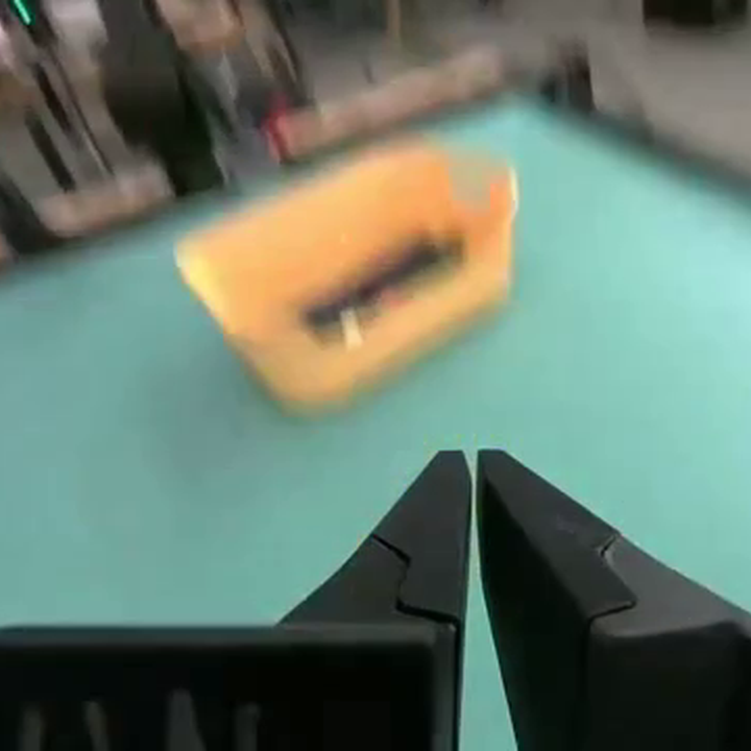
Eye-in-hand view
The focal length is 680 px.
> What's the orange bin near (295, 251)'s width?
Around 18.5 cm, I'd say.
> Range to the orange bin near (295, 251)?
Roughly 47.5 cm.
